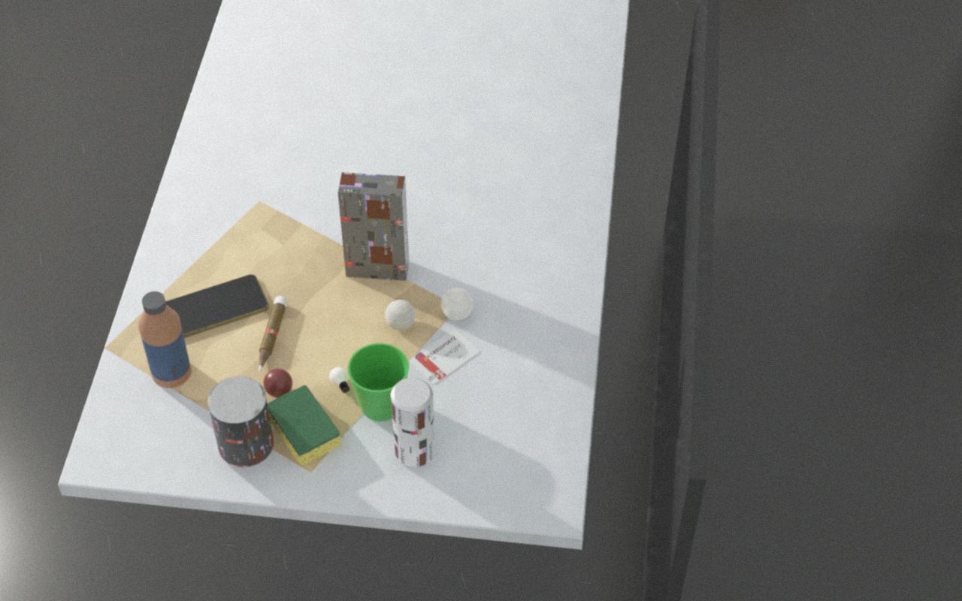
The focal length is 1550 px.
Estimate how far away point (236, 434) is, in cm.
197.7
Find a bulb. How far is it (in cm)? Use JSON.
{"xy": [340, 379], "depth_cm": 210.9}
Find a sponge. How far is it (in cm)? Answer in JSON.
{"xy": [304, 425], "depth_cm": 204.8}
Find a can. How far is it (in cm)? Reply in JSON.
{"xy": [413, 421], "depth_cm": 195.8}
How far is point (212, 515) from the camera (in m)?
2.738
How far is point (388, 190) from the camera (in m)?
2.112
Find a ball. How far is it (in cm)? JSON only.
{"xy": [457, 303], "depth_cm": 216.7}
